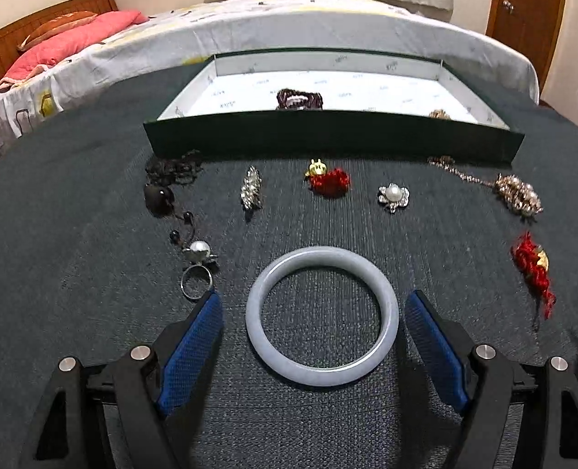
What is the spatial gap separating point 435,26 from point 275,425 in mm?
688

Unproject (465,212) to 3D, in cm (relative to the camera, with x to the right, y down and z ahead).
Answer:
(11.9, -1.4, 16.3)

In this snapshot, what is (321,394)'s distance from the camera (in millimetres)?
103

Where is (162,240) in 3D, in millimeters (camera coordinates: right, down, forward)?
(-78, 4, 161)

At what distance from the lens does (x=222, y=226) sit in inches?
6.53

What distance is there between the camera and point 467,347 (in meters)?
0.068

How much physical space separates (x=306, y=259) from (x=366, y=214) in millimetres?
52

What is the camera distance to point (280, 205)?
175mm

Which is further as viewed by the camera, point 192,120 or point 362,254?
point 192,120

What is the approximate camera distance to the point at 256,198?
0.172 meters

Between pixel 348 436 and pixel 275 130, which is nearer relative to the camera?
pixel 348 436

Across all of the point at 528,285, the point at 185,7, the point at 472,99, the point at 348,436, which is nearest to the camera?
the point at 348,436

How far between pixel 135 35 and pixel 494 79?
3.210 ft

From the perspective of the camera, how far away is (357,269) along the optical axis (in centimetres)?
13.5

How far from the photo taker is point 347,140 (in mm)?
199

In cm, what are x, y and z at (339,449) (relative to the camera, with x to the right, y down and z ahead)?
(1.8, 8.6, 8.7)

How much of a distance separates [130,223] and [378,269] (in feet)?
0.522

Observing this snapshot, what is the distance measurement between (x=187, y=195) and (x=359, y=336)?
142 millimetres

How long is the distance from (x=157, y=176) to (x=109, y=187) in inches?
2.01

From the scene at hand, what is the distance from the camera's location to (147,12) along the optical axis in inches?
55.60

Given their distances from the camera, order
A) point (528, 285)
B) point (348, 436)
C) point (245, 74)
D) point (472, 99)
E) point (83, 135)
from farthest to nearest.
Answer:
1. point (245, 74)
2. point (83, 135)
3. point (472, 99)
4. point (528, 285)
5. point (348, 436)

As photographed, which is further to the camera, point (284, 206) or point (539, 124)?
point (539, 124)

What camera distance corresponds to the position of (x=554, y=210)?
15.8 centimetres
